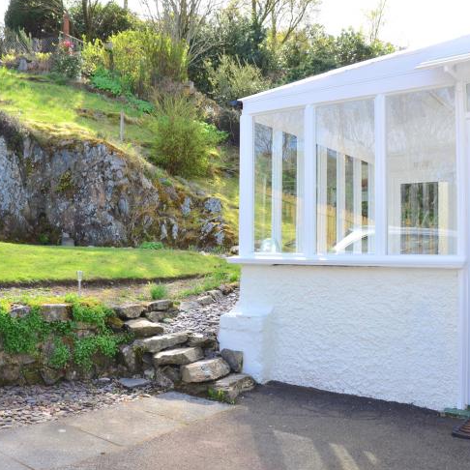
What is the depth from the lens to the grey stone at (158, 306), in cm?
689.5
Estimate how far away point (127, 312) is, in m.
6.402
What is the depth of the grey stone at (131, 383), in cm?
581.6
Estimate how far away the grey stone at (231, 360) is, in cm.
599.2
